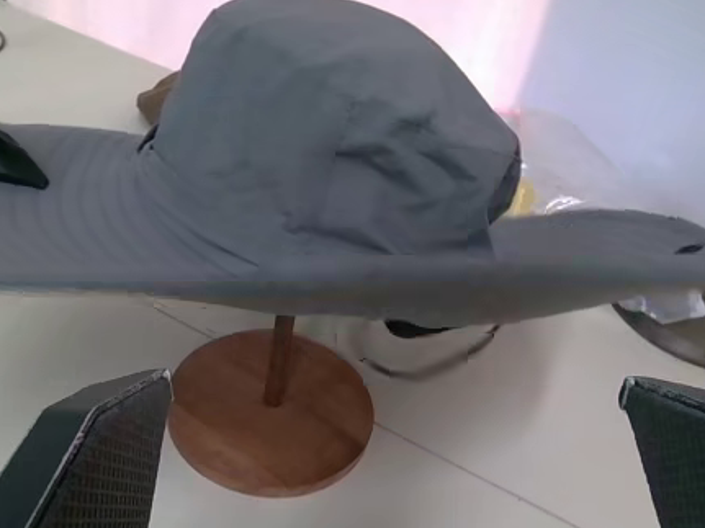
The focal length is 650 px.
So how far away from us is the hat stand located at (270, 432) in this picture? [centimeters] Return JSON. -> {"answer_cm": 39.2}
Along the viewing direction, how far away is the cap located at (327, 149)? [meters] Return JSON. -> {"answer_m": 0.242}
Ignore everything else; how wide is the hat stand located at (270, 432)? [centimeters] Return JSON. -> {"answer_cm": 13.1}
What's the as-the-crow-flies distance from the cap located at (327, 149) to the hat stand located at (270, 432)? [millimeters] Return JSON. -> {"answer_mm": 196}
